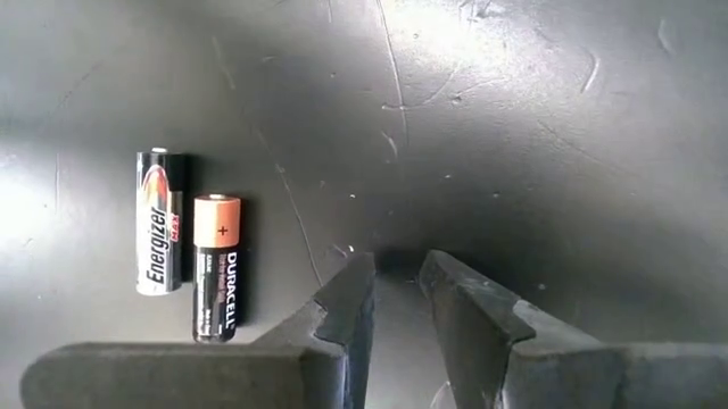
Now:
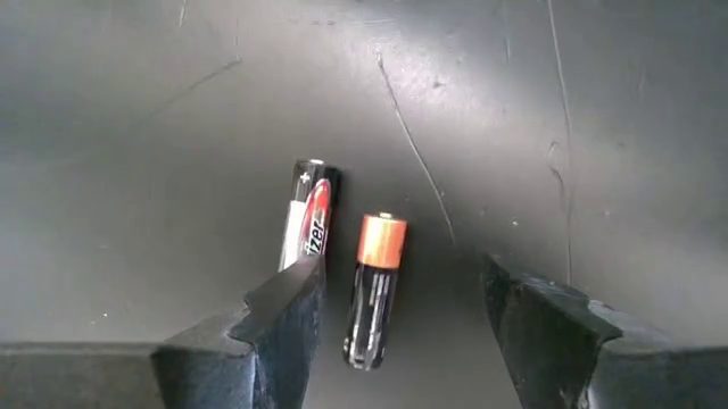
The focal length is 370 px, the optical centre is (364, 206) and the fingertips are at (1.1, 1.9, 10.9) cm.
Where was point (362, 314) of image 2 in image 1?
[202, 293]
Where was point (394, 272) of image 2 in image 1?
[233, 249]
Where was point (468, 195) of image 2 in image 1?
[306, 168]
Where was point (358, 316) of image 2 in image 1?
[200, 296]
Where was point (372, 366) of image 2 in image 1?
[221, 340]
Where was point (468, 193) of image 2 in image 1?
[306, 166]
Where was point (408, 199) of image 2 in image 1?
[250, 176]
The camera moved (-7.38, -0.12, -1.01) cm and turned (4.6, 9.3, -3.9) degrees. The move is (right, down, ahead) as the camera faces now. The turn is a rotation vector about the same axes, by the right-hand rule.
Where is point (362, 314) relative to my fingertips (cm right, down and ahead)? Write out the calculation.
In image 1: (202, 293)
Lens distortion: small
Without the rotation = (202, 293) rotated by (-4.6, -9.3, 3.9) degrees = (112, 320)
Shift in x = 112 - 362 = -250 px
Pixels from centre = 112 - 364 = -252 px
Depth = (focal length · move right - pixels from centre · move ahead) / shift = (370 · (-7.38) - (-252) · (-1.01)) / (-250) = (-2730.6 - 254.52) / (-250) = -2985.12 / (-250) = 11.9 cm
Right of the camera = (x - centre x) · depth / focal length = (362 - 364) · 11.9 / 370 = -0.1 cm
Down from the camera = (y - centre y) · depth / focal length = (314 - 206) · 11.9 / 370 = 3.5 cm
Offset = (right, down, depth) - fingertips = (-0.1, 3.5, 11.9) - (1.1, 1.9, 10.9) = (-1.2, 1.6, 1.0) cm
Is that point where the fingertips would close? no
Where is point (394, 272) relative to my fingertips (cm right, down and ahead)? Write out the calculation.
In image 1: (233, 249)
Lens distortion: small
Without the rotation = (233, 249) rotated by (-4.6, -9.3, 3.9) degrees = (154, 272)
Shift in x = 154 - 394 = -240 px
Pixels from centre = 154 - 364 = -210 px
Depth = (focal length · move right - pixels from centre · move ahead) / shift = (370 · (-7.38) - (-210) · (-1.01)) / (-240) = (-2730.6 - 212.1) / (-240) = -2942.7 / (-240) = 12.3 cm
Right of the camera = (x - centre x) · depth / focal length = (394 - 364) · 12.3 / 370 = 1.0 cm
Down from the camera = (y - centre y) · depth / focal length = (272 - 206) · 12.3 / 370 = 2.2 cm
Offset = (right, down, depth) - fingertips = (1.0, 2.2, 12.3) - (1.1, 1.9, 10.9) = (-0.1, 0.3, 1.4) cm
Is that point where the fingertips would close? maybe
